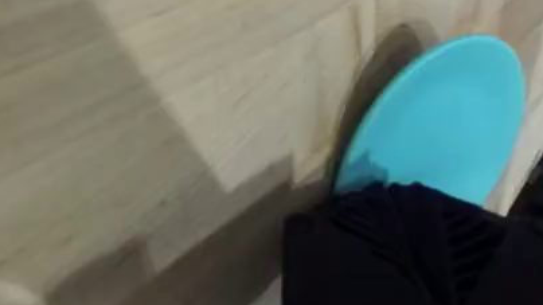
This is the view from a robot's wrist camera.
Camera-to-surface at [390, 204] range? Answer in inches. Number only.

6.8

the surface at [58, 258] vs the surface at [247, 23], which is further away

surface at [247, 23]

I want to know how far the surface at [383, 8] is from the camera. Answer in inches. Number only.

7.2

